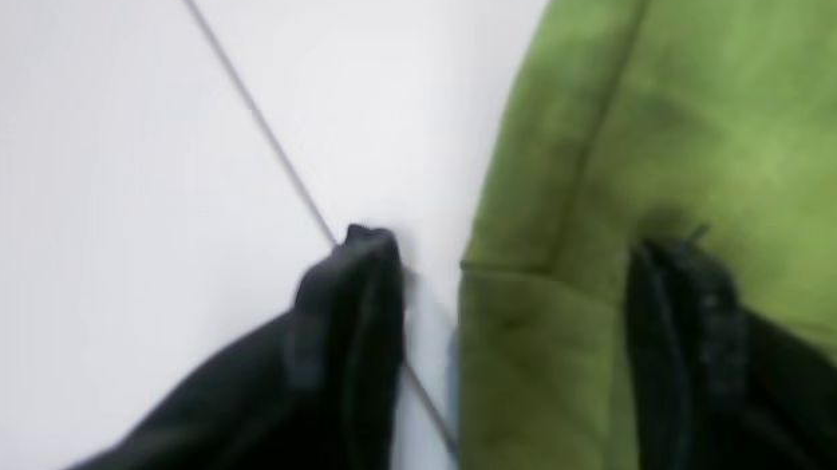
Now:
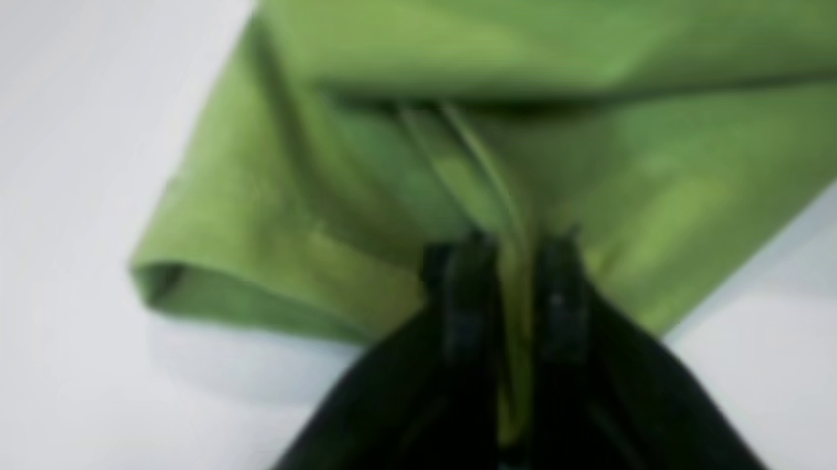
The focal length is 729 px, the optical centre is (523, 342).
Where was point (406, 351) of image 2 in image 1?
on the gripper
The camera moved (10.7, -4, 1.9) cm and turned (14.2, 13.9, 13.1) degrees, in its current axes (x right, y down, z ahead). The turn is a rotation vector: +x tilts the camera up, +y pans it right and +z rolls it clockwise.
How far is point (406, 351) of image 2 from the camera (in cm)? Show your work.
Match in image 1: it moves with the camera, so can't triangulate
Depth ≈ 9.1 cm
